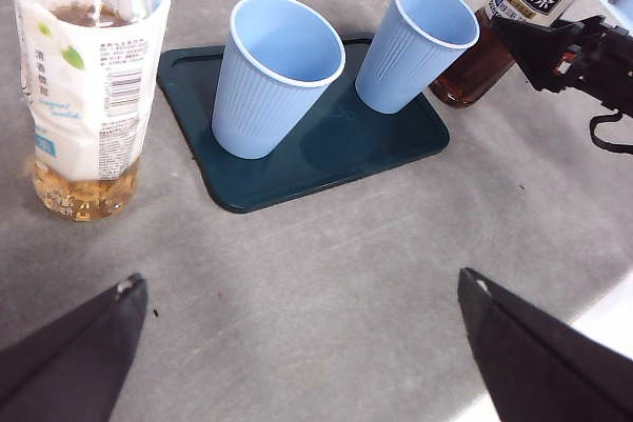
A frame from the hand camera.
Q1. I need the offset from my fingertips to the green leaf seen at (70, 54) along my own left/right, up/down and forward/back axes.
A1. 0.097 metres to the left, 0.046 metres up, 0.097 metres forward.

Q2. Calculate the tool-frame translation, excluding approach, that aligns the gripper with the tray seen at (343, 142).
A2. 0.036 metres to the right, 0.059 metres down.

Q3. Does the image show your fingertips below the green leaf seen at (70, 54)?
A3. Yes.

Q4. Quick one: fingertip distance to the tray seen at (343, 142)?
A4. Around 0.324 metres.

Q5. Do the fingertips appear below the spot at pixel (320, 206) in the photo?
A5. Yes.

